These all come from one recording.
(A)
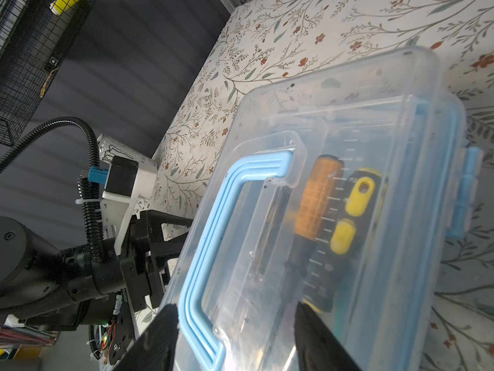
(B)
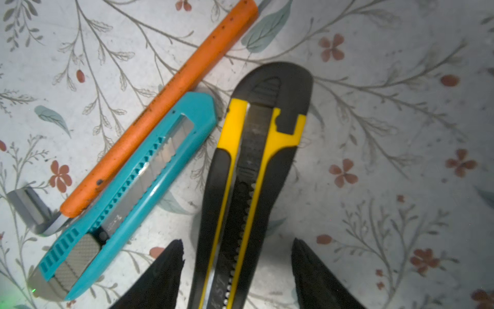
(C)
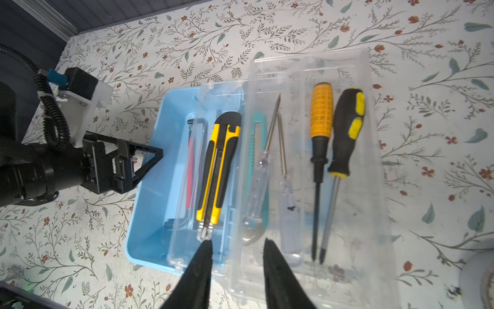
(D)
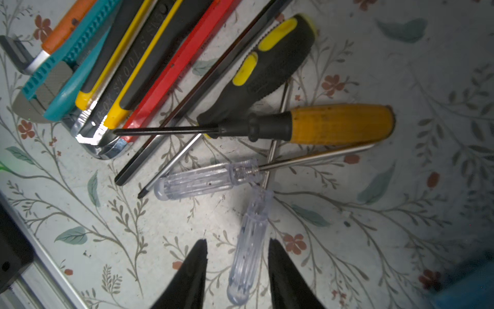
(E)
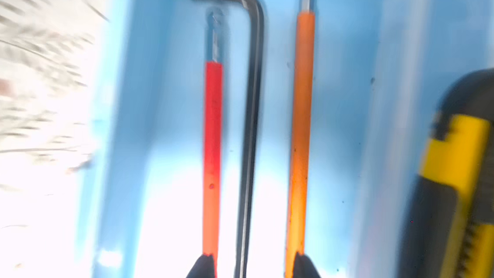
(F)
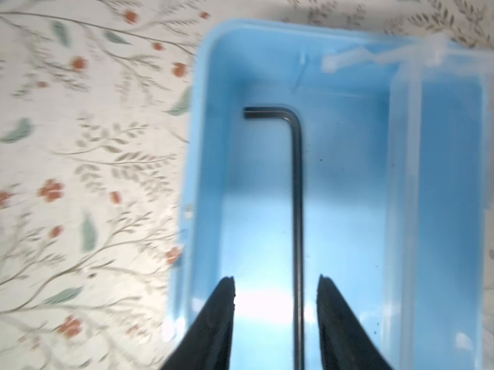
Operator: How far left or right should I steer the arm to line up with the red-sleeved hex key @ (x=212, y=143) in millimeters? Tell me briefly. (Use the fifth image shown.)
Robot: Roughly 23 mm to the left for the red-sleeved hex key @ (x=212, y=143).
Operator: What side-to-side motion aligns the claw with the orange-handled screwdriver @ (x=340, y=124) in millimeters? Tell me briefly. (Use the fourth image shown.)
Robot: About 56 mm to the right.
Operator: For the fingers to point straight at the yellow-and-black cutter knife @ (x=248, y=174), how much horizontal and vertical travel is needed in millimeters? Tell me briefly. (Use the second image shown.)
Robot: Jog 6 mm to the right and 42 mm up.
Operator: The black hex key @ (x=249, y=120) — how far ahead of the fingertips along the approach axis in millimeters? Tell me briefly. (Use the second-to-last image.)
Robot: The black hex key @ (x=249, y=120): 93 mm.
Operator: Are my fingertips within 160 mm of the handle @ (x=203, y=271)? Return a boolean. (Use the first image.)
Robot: true
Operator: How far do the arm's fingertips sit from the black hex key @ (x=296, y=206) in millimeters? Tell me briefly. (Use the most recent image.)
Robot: 95 mm from the fingertips.
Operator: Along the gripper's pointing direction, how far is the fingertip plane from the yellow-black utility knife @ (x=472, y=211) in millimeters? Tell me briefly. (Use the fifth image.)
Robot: Close to 14 mm.
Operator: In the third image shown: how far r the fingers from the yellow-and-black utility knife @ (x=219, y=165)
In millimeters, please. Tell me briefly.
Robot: It's 139 mm.
